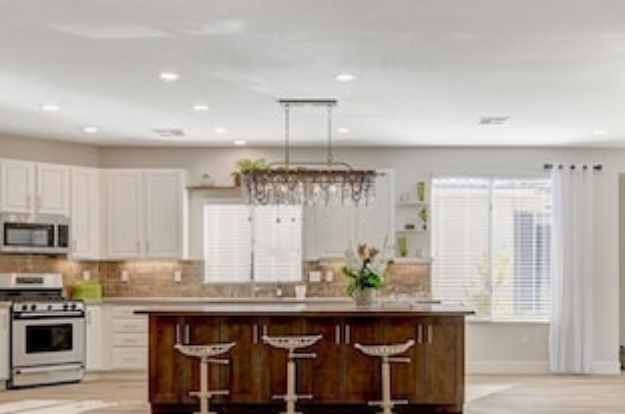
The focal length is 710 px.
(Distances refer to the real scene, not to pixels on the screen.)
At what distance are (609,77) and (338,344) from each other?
3214 millimetres

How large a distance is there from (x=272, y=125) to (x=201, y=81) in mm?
1842

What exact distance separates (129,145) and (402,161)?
3.48 metres

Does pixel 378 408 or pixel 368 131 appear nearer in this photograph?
pixel 378 408

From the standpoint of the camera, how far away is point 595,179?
29.5 ft

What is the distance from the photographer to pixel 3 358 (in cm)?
781

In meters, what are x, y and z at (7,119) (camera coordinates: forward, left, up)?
(7.74, 3.18, 0.89)

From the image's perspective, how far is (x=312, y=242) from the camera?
8.92 m

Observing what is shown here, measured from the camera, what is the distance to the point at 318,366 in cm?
631

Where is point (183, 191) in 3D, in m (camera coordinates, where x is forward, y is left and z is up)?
(8.96, 1.58, 0.17)

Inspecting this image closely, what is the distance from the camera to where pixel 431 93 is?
640cm

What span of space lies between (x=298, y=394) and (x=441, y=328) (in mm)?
1418

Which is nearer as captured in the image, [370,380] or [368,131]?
[370,380]

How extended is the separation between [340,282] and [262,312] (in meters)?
2.70

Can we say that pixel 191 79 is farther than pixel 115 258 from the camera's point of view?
No

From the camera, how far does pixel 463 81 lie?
19.6 feet

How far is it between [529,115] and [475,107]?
0.70m

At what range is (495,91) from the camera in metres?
6.30

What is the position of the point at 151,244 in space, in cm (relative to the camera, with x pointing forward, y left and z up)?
(892, 198, -48)

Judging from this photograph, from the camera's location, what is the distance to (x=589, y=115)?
7.18m

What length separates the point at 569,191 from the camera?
8.91 meters
